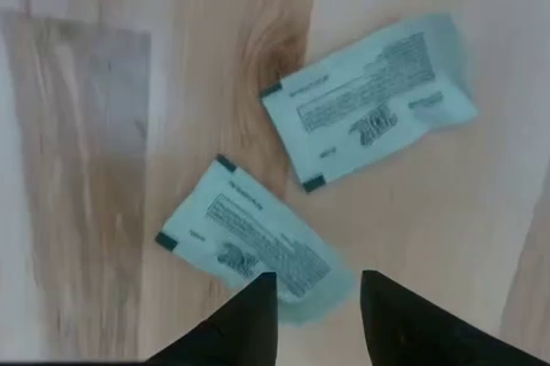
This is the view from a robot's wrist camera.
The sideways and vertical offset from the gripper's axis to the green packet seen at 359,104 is 1.0 centimeters to the right and 4.8 centimeters up.
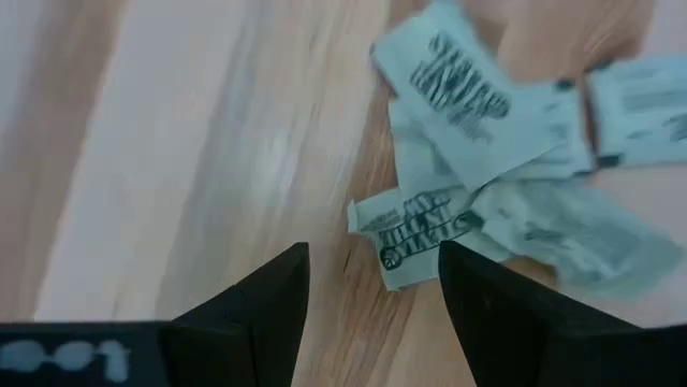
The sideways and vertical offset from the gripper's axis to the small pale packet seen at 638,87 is 8.2 centimeters to the right and 5.1 centimeters up.
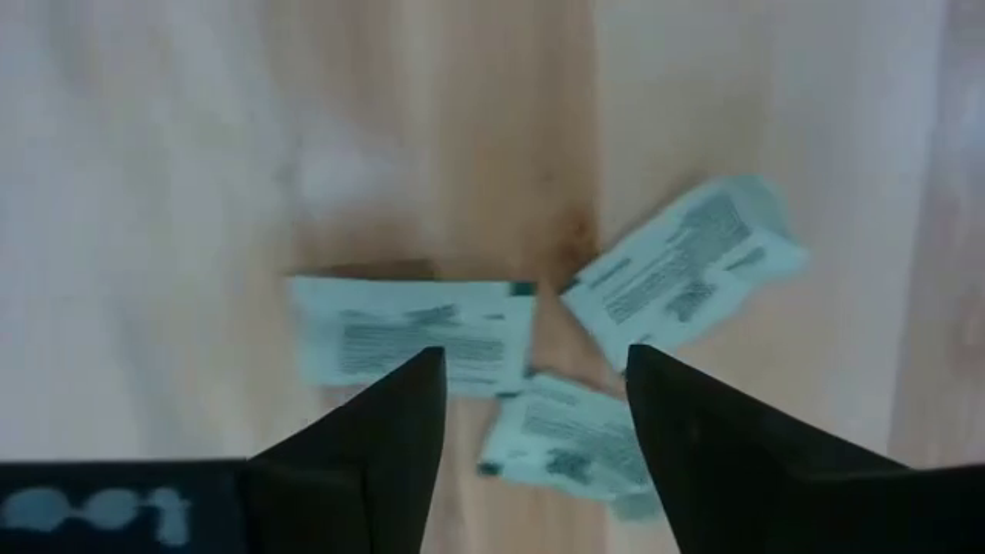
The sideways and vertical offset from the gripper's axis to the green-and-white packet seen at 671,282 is 3.5 centimeters to the right and 1.1 centimeters up.
